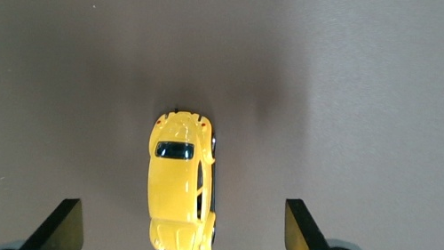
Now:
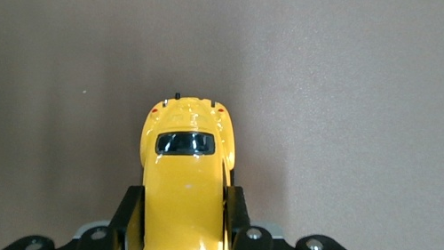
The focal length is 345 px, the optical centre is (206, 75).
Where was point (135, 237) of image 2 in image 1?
on the gripper
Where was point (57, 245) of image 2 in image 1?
on the gripper
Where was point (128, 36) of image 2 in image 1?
out of view
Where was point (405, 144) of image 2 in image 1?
[322, 42]
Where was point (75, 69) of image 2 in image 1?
out of view
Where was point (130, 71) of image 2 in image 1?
out of view
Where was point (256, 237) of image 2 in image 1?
on the gripper
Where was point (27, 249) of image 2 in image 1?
on the gripper
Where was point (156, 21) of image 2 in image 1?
out of view
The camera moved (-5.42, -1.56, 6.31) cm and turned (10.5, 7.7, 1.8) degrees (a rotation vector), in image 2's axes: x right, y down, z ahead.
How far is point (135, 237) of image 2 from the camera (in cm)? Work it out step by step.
Match in image 1: it moves with the camera, so can't triangulate
Estimated depth ≈ 14.0 cm
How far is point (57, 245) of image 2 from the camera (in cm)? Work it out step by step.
Match in image 1: it moves with the camera, so can't triangulate
Estimated depth ≈ 17.7 cm
